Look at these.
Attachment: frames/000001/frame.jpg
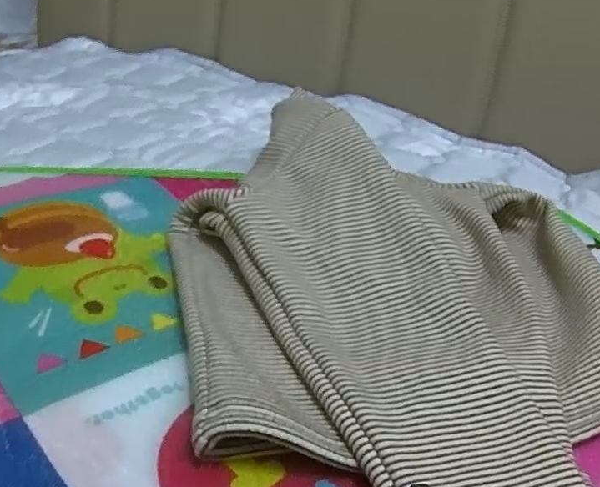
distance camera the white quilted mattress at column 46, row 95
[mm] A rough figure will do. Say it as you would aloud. six hundred forty-seven millimetres
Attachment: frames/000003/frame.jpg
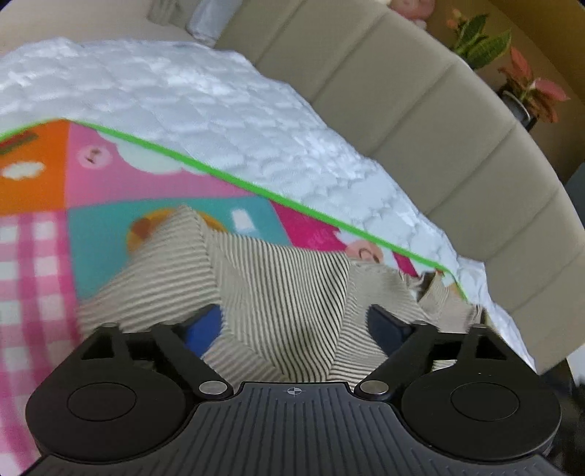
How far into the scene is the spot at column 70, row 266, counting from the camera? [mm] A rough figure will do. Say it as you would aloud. one hundred twenty-six millimetres
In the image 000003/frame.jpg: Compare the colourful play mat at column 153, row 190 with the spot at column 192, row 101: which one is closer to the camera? the colourful play mat at column 153, row 190
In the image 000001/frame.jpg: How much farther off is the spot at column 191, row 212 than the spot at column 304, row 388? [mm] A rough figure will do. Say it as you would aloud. one hundred eight millimetres
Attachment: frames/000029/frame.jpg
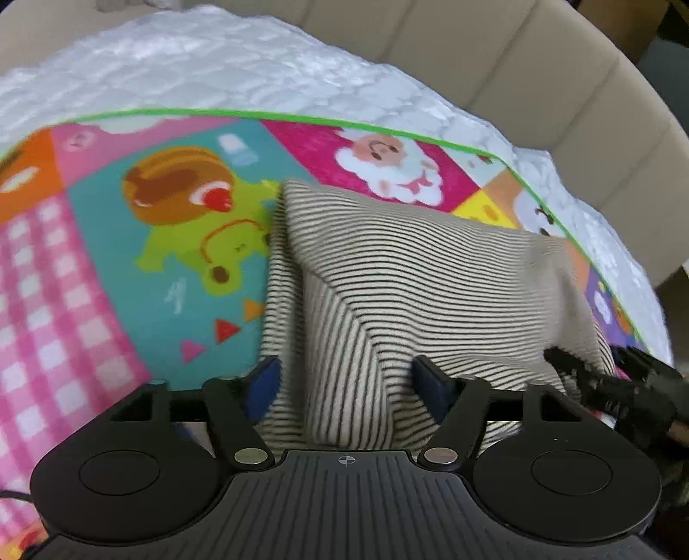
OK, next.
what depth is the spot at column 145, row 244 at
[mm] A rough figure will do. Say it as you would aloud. one hundred eighty millimetres
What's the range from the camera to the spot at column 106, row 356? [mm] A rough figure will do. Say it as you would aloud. one hundred thirty-eight millimetres
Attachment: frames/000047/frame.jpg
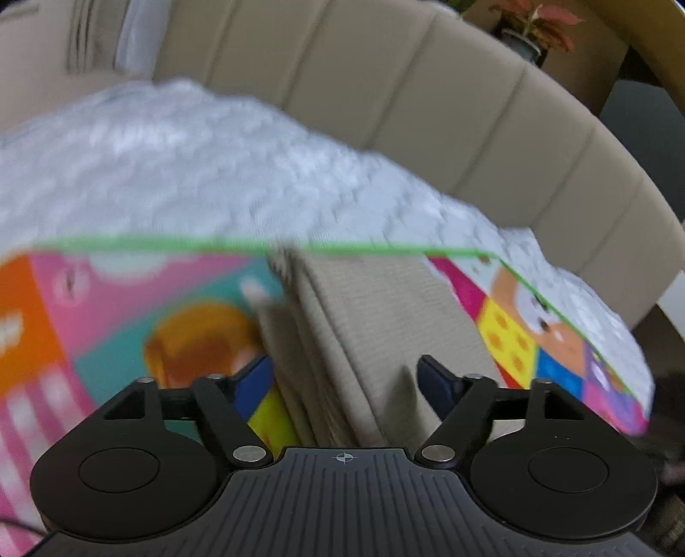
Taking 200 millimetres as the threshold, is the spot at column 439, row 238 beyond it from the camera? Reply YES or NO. YES
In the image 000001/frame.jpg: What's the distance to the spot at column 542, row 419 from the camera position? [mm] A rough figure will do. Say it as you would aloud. two hundred seventy-one millimetres
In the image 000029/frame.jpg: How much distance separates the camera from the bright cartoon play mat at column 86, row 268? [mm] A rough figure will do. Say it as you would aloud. one hundred fifty-five millimetres
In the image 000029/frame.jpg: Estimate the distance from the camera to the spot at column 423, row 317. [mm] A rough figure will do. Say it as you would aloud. one hundred sixty-four millimetres
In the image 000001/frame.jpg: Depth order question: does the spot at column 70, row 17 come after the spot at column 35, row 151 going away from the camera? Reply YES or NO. YES
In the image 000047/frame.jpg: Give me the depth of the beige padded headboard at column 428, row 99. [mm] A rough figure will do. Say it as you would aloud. four hundred eighty-one millimetres
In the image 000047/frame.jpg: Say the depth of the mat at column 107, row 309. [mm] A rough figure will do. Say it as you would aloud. one hundred seventy millimetres
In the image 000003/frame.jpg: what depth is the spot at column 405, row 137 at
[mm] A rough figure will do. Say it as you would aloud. five hundred ten millimetres
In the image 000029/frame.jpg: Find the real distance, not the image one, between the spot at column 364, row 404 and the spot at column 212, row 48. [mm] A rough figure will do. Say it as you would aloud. four hundred ninety-six millimetres
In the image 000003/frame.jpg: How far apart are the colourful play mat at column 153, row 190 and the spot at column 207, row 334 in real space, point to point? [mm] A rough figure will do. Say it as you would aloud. one hundred thirty-five millimetres
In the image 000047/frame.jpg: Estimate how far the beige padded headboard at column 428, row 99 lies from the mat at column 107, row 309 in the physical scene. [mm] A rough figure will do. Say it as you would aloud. five hundred forty-nine millimetres
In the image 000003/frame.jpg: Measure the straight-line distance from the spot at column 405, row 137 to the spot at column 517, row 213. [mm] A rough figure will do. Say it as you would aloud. three hundred four millimetres
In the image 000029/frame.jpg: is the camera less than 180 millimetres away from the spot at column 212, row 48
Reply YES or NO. NO
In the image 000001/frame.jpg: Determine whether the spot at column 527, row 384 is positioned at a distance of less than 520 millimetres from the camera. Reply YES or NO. YES
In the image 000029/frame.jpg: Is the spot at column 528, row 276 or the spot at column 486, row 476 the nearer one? the spot at column 486, row 476
